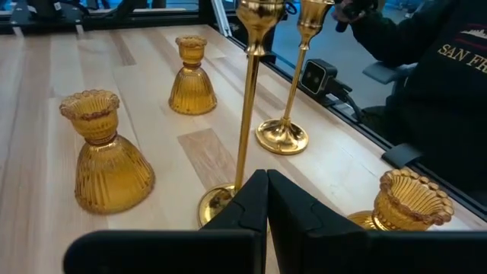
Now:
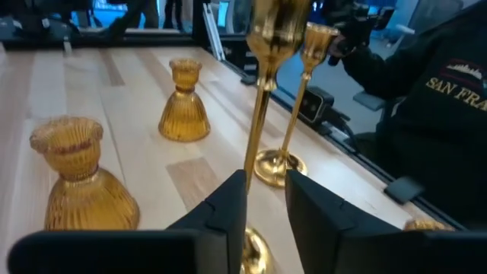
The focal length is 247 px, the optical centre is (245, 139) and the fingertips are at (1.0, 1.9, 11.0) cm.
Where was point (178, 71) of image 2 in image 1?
[184, 48]
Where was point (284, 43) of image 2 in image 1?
[268, 12]
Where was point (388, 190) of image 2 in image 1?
[386, 156]
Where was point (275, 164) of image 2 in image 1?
[278, 133]
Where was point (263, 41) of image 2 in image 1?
[250, 12]
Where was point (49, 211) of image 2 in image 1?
[79, 172]
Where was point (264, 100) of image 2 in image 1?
[255, 66]
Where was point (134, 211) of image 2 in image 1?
[150, 174]
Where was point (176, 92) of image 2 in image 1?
[184, 68]
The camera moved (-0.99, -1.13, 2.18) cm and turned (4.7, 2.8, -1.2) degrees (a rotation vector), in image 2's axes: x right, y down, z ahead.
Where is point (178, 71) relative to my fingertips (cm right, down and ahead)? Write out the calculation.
Same point in image 1: (184, 48)
Lens distortion: small
Without the rotation = (184, 48) rotated by (-4.7, -2.8, 1.2) degrees = (175, 68)
Shift in x = 175 - 178 = -3 px, too small to triangulate
Estimated depth ≈ 30.8 cm
Right of the camera = (x - centre x) × depth / focal length = (178 - 245) × 30.8 / 247 = -8.4 cm
Down from the camera = (y - centre y) × depth / focal length = (71 - 139) × 30.8 / 247 = -8.5 cm
Offset = (right, down, depth) - fingertips = (-8.4, -8.5, 30.8) - (1.0, 1.9, 11.0) = (-9.4, -10.4, 19.8) cm
Would the fingertips close on that exact spot? no
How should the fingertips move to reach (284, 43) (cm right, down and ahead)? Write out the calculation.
Same point in image 1: (268, 12)
Lens distortion: small
Without the rotation = (268, 12) rotated by (-4.7, -2.8, 1.2) degrees = (258, 37)
Shift in x = 258 - 284 = -26 px
Pixels from centre = 258 - 245 = 13 px
Depth = (focal length × move right - pixels from centre × move ahead) / shift = (247 × (-0.99) - 13 × 2.18) / (-26) = (-244.53 - 28.34) / (-26) = -272.87 / (-26) = 10.5 cm
Right of the camera = (x - centre x) × depth / focal length = (284 - 245) × 10.5 / 247 = 1.7 cm
Down from the camera = (y - centre y) × depth / focal length = (43 - 139) × 10.5 / 247 = -4.1 cm
Offset = (right, down, depth) - fingertips = (1.7, -4.1, 10.5) - (1.0, 1.9, 11.0) = (0.7, -6.0, -0.5) cm
Would the fingertips close on that exact spot? no
